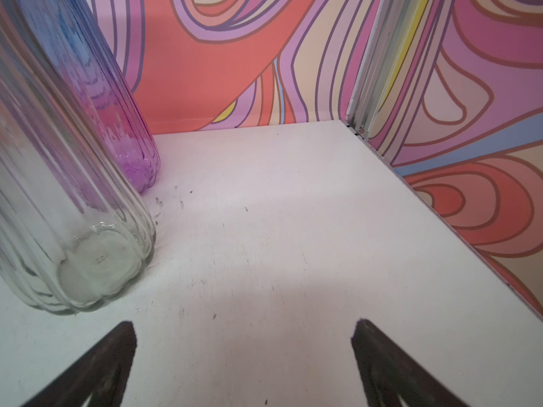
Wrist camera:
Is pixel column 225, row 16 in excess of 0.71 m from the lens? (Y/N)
N
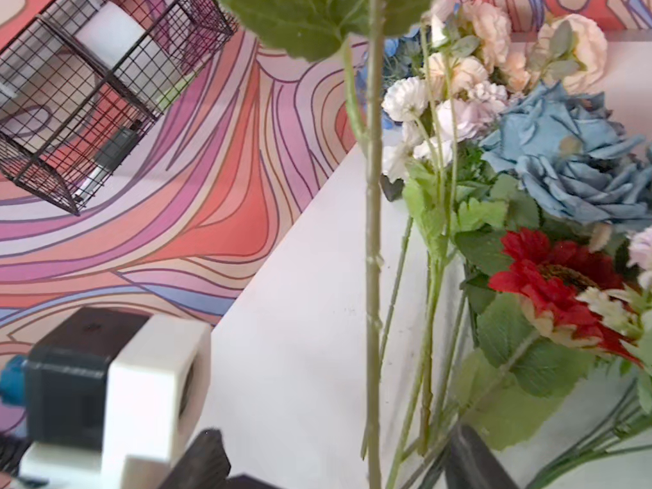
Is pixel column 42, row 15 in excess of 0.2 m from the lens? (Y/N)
Y
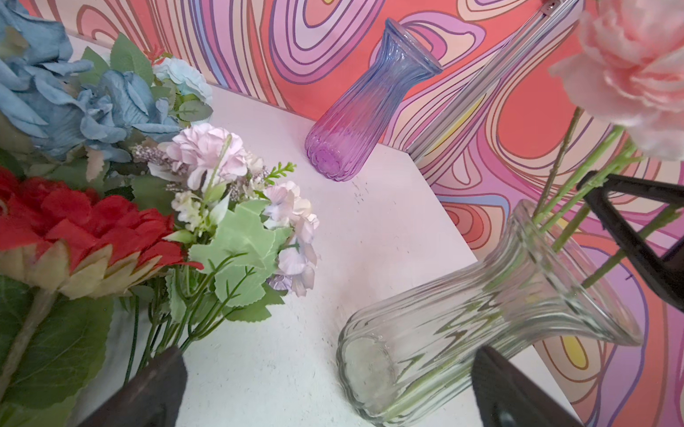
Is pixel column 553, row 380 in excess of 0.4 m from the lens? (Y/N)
Y
